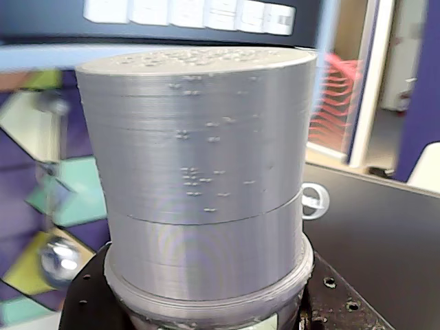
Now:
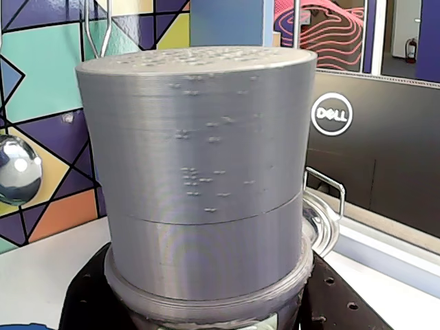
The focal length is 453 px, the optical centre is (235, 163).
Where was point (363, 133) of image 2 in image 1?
[336, 220]
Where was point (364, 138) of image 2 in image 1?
[337, 224]
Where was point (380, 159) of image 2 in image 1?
[349, 244]
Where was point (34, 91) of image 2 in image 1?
[80, 203]
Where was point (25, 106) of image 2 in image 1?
[72, 214]
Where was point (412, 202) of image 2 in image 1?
[373, 284]
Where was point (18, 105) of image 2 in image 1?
[67, 213]
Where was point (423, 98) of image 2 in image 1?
[390, 197]
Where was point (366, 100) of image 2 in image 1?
[341, 192]
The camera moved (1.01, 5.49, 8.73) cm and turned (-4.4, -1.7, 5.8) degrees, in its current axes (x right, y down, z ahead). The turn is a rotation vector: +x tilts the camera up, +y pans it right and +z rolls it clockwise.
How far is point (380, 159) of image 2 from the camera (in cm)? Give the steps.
In image 1: (349, 244)
Lens distortion: small
With the camera's turn undone = (349, 244) rotated by (4.4, 1.7, -5.8) degrees = (368, 197)
Disparity in y = 197 - 159 = 38 px
Pixels from centre = 197 - 163 = 34 px
Depth = (focal length * move down - pixels from centre * move ahead) / disparity = (453 * 5.49 - 34 * 8.73) / 38 = (2486.97 - 296.82) / 38 = 2190.15 / 38 = 57.6 cm
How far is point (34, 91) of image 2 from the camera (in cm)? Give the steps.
In image 1: (80, 203)
Lens distortion: too large to triangulate
Depth ≈ 24.3 cm
